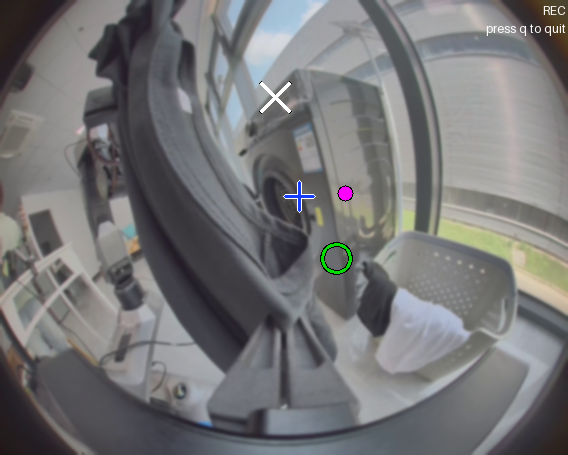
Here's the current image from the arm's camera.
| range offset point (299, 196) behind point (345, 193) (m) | 0.097 |
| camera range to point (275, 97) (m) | 0.319 |
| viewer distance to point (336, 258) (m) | 0.451 |
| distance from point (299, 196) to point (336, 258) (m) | 0.223 |
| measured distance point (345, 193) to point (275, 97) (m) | 0.308 |
